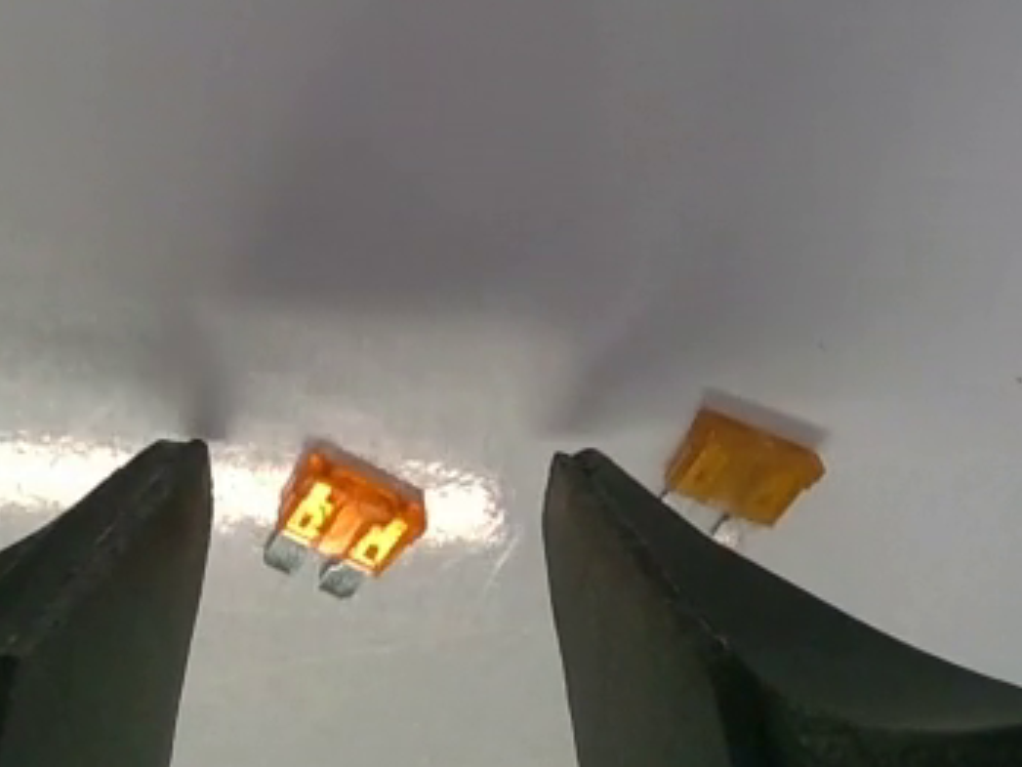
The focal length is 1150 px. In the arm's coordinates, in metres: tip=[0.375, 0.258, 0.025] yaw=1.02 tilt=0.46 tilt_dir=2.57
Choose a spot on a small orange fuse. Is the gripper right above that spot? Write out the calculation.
Small orange fuse: pixel (352, 516)
Going straight down, the gripper lands at: (356, 433)
Gap right in the image ≈ -0.002 m
Gap up in the image ≈ -0.013 m
Image right, in the arm's axes = (cos(yaw), sin(yaw)) = (cos(1.02), sin(1.02)) = (0.523, 0.852)
Image up, in the arm's axes = (-sin(yaw), cos(yaw)) = (-0.852, 0.523)
Move = gap right × image right + gap up × image up = -0.002 × (0.523, 0.852) + (-0.013) × (-0.852, 0.523) = (0.010, -0.009) m
Goal = tip + move = (0.375, 0.258) + (0.010, -0.009) = (0.385, 0.249) m
Distance to move = √(0.010² + (-0.009)²) = 0.013 m
Lined up (within 0.02 m)? 0.013 < 0.02, so yes
